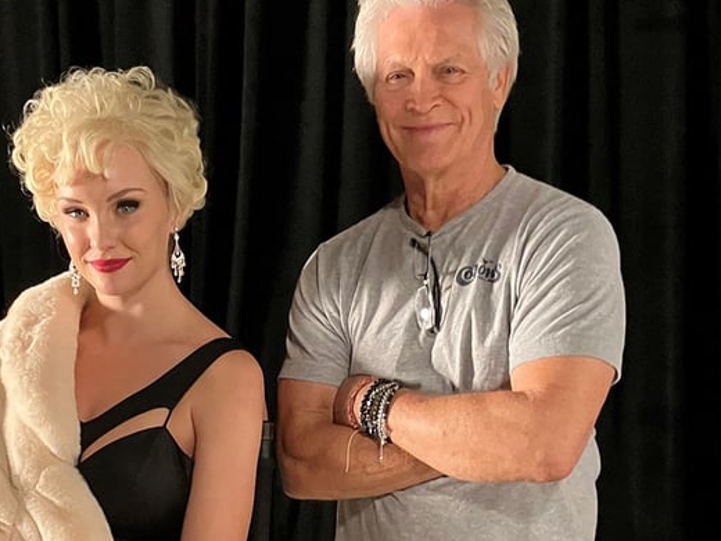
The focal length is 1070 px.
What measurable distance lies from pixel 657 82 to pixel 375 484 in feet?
4.31

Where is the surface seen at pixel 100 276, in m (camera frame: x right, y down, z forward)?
(-0.38, 0.01, 1.57)

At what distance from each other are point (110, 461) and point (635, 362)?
4.56 feet

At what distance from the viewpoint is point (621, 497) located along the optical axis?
2513mm

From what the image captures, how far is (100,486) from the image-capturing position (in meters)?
1.53

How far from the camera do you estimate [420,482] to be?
157 cm

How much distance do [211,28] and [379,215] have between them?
96 cm

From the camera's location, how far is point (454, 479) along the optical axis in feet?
5.19

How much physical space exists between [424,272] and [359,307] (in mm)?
122

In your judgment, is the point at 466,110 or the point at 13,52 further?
the point at 13,52

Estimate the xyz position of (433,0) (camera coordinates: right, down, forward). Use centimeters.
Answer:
(11, -41, 161)

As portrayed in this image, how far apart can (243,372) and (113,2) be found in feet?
4.57

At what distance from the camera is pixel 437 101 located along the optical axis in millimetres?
1598

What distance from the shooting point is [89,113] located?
1.55 meters

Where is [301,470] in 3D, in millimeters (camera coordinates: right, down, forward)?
(-90, 304, 1621)

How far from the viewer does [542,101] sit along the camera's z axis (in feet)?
8.10

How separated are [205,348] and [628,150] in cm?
128

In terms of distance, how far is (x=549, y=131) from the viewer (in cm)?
246

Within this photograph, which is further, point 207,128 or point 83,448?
point 207,128

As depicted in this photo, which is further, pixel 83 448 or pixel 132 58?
pixel 132 58

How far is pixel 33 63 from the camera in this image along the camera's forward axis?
8.64 feet
